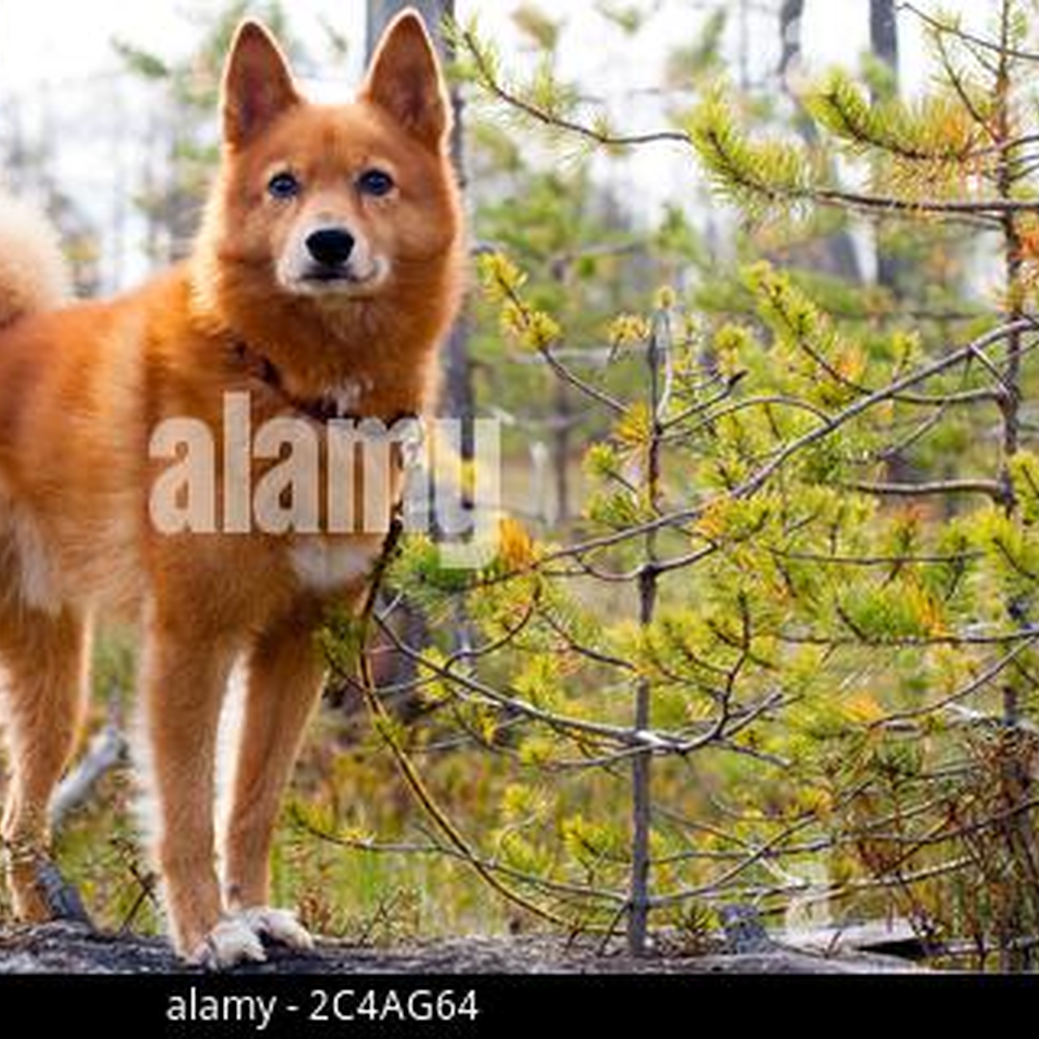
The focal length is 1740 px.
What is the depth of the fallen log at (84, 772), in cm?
591.8
